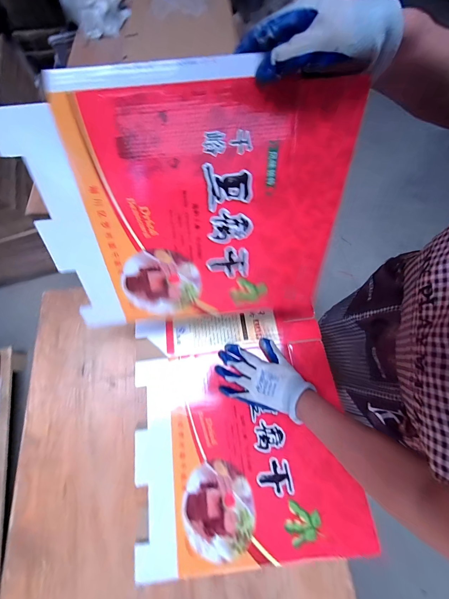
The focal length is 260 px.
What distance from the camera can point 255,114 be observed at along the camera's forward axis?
0.27 metres

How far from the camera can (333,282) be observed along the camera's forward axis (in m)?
1.59

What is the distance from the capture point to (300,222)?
377 mm

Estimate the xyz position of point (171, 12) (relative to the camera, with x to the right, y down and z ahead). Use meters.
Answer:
(-0.222, -1.199, 0.923)

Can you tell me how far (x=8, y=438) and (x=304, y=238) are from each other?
4.851 ft

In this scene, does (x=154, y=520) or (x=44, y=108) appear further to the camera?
(x=154, y=520)

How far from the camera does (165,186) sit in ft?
1.02

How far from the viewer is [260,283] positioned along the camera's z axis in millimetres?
455

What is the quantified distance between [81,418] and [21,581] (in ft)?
0.82

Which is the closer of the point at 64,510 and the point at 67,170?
the point at 67,170

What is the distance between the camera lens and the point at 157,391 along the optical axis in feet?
1.91

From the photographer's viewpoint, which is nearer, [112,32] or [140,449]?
[140,449]

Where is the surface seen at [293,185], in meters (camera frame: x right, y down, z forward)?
(0.087, -0.151, 0.332)

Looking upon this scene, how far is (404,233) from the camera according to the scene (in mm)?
1601

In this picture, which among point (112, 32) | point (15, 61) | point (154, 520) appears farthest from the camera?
point (15, 61)

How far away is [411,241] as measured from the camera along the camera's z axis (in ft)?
5.38

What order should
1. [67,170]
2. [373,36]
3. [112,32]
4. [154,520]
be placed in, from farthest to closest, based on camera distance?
1. [112,32]
2. [154,520]
3. [67,170]
4. [373,36]

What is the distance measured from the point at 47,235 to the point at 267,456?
54.8 cm

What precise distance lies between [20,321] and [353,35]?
2.11 m

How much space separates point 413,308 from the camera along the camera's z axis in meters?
0.33

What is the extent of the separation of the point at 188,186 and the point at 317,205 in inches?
7.05

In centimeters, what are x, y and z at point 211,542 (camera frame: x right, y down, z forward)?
(-2.8, 40.7, 51.7)

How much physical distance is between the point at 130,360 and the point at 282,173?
0.50 m
